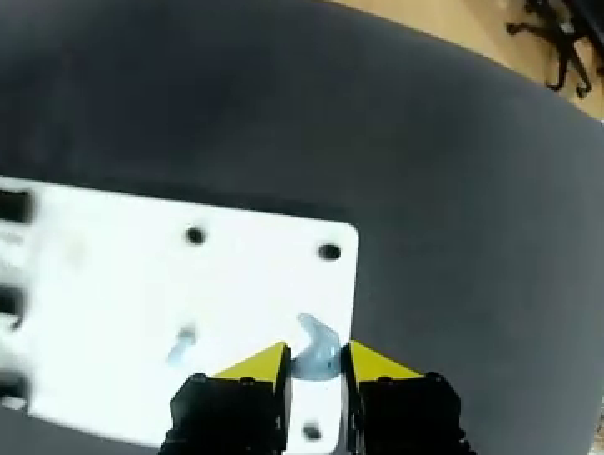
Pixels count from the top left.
Q: How do point (583, 35) and point (265, 22) compare, which is closer to the camera?
A: Point (265, 22), it seems.
Q: Roughly how far is point (504, 369) from point (583, 35) in the actual scene?
A: Somewhere around 171.4 centimeters.
Q: In this picture, how far from the camera is point (74, 2)?
A: That's 20.5 centimeters.
Q: Camera-to-point (315, 209) range?
A: The camera is 22.8 centimeters from point (315, 209).
Q: Quick one: point (504, 369) or point (225, 357), which is farther out from the camera?
A: That's point (504, 369).
Q: How far away from the viewer does point (554, 207) sit?
A: Its depth is about 27.7 centimeters.
